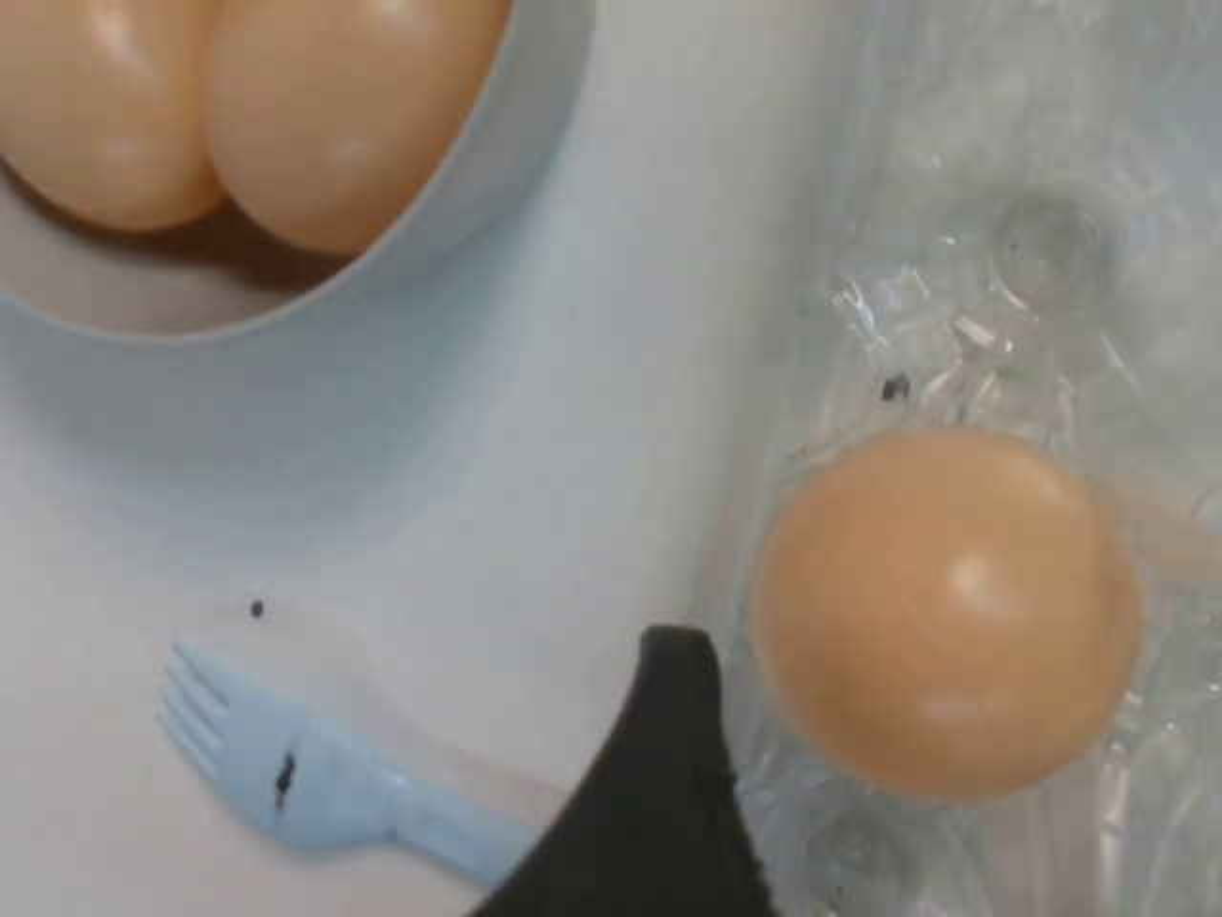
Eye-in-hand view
Operator: Tell me if the egg at pixel 948,597 is wider than 2 centimeters. Answer in JSON.
Robot: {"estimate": true}
